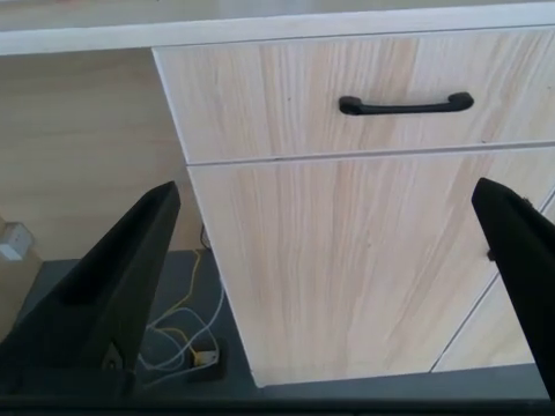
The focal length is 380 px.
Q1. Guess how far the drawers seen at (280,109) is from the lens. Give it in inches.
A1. 14.7 in

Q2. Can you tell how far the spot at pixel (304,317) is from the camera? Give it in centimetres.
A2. 81.6 cm

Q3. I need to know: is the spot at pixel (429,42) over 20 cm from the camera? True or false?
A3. true

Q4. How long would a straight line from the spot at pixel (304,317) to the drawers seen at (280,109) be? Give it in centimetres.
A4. 55.8 cm

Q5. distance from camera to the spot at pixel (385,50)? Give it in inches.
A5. 13.0 in

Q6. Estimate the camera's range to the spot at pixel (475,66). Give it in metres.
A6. 0.351 m

